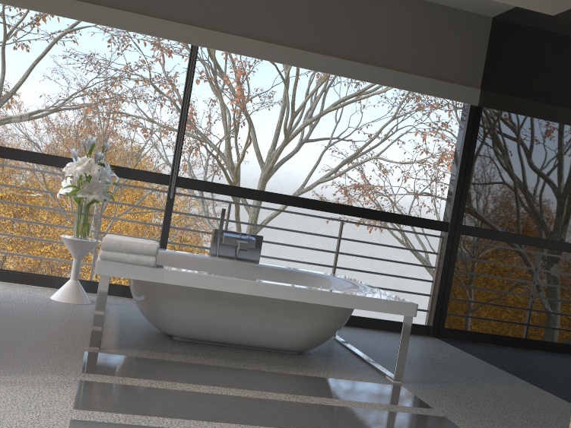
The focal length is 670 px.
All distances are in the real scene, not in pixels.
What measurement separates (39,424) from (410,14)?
16.0 feet

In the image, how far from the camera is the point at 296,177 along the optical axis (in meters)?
7.67

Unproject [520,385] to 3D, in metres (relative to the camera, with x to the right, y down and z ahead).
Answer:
(1.65, 1.20, 4.76)

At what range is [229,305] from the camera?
4.14 meters

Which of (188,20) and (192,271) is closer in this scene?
(192,271)

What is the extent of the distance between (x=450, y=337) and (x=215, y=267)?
7.77 feet

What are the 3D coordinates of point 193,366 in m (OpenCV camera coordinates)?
(-0.51, 0.85, 3.74)

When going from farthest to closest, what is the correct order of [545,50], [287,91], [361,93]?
1. [361,93]
2. [287,91]
3. [545,50]

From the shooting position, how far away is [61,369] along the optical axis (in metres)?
3.24

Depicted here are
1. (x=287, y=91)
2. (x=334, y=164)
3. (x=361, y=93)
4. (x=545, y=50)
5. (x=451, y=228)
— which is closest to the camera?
(x=545, y=50)

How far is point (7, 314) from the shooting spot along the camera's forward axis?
4239mm

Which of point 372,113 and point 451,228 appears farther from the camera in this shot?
point 372,113

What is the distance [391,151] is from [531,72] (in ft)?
9.04

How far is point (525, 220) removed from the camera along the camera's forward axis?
17.3 ft

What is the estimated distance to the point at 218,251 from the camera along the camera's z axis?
5228 millimetres

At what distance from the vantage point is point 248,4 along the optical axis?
574cm

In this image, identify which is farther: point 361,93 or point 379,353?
point 361,93

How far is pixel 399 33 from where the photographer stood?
19.9ft

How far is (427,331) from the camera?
6.31m

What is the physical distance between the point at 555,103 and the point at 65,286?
3.94 m

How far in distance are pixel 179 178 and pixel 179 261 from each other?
998 millimetres

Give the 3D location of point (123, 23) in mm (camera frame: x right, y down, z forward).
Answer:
(-1319, -1552, 5489)

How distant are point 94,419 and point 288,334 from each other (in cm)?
186
